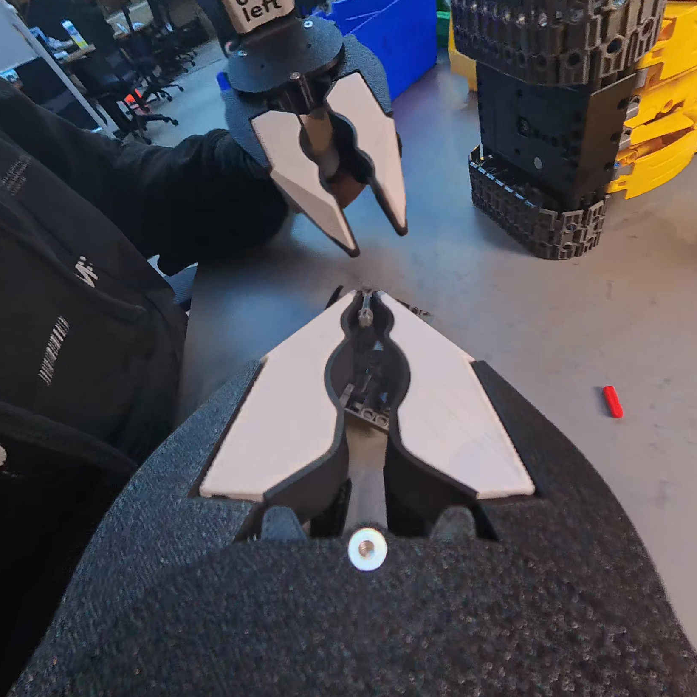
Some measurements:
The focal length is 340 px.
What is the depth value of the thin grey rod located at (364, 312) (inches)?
roughly 4.9 inches

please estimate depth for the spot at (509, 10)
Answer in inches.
roughly 5.7 inches

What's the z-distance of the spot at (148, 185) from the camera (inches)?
roughly 12.8 inches

